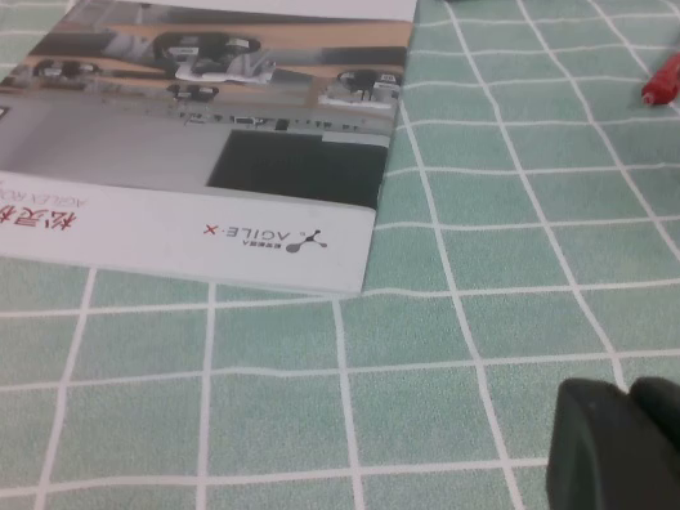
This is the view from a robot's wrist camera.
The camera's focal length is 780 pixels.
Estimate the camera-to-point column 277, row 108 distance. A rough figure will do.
0.41 metres.

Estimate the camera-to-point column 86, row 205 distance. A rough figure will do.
0.35 metres.

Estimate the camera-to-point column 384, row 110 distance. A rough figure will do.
0.41 metres.

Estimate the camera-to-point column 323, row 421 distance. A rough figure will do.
0.26 metres.

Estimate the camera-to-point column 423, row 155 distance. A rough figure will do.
0.38 metres.

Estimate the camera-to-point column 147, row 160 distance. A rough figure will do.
0.37 metres.

